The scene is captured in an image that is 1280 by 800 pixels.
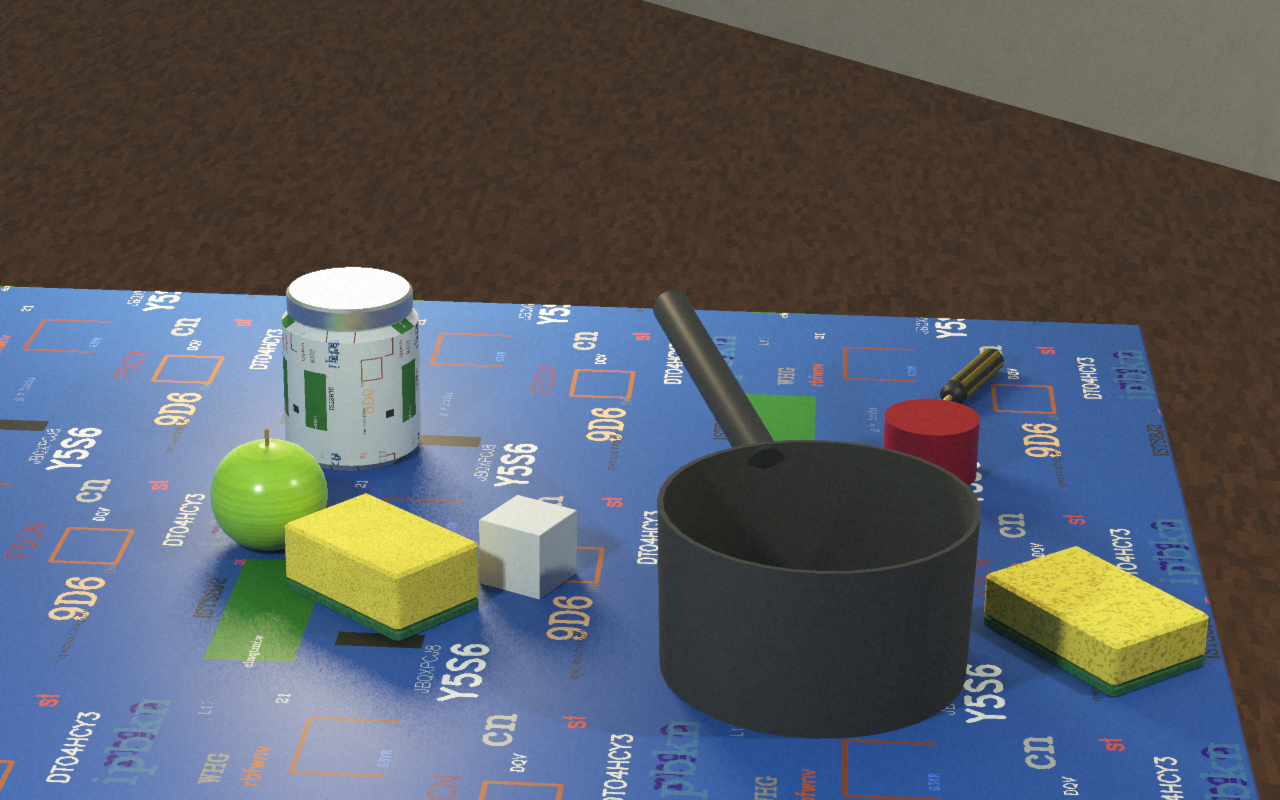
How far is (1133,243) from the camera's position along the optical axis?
4579mm

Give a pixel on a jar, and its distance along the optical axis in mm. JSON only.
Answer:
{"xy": [351, 368], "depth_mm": 1817}

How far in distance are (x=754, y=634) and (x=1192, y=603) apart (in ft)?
0.992

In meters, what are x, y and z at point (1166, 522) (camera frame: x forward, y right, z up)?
(1.794, 0.314, -0.073)

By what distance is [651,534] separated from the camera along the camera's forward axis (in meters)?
1.769

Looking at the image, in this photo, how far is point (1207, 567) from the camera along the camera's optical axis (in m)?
3.526

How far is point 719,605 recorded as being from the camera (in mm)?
1533

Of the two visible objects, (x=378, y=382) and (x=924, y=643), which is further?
(x=378, y=382)

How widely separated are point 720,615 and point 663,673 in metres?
0.081

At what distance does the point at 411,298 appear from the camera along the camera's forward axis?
1.839m

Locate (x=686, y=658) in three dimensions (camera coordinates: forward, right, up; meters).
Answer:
(1.566, 0.024, -0.134)

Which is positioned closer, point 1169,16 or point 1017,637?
point 1017,637

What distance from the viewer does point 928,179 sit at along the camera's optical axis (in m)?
4.854

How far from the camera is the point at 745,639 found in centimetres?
153.1

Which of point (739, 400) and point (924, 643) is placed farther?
point (739, 400)

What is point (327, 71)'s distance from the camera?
5380 millimetres

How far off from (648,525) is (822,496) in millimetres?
148

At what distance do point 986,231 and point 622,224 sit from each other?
55.9 centimetres
